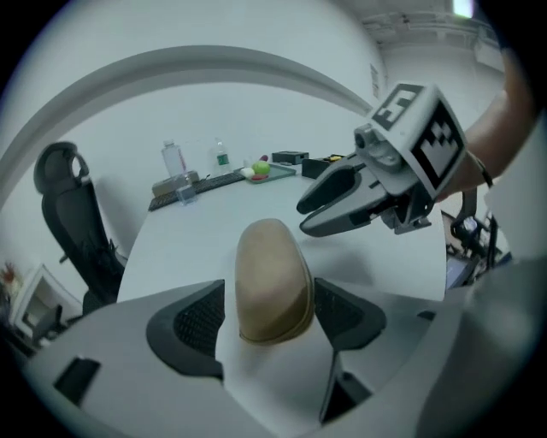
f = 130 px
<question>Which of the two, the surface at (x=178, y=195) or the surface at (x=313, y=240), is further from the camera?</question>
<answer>the surface at (x=178, y=195)</answer>
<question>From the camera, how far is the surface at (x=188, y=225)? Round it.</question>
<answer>31 centimetres</answer>
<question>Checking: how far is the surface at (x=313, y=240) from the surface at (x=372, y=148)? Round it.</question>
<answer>18 centimetres</answer>
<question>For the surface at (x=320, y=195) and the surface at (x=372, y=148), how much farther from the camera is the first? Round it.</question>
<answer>8 centimetres</answer>
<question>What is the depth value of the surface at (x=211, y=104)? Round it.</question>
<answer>55 centimetres</answer>
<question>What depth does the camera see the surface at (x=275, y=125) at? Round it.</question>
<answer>81 centimetres</answer>
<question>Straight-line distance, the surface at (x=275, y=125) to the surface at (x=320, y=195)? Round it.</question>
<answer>89 centimetres</answer>
